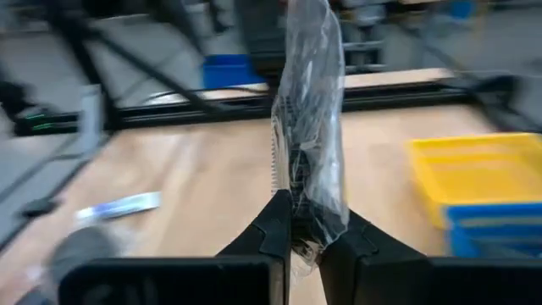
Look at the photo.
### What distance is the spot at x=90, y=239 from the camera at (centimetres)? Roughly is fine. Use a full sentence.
Relative to the camera, the spot at x=90, y=239 sits at a depth of 35 centimetres.

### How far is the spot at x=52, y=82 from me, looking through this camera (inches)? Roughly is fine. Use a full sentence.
The z-distance from the camera to the spot at x=52, y=82 is 115 inches.

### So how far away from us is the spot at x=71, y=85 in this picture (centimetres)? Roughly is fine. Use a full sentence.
The camera is separated from the spot at x=71, y=85 by 280 centimetres.

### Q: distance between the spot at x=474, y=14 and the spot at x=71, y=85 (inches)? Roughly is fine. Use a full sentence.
A string stretched from the spot at x=474, y=14 to the spot at x=71, y=85 would measure 192 inches.

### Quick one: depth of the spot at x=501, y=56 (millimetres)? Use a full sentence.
In camera coordinates, the spot at x=501, y=56 has a depth of 2591 millimetres.

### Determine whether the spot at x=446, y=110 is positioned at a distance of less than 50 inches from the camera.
Yes

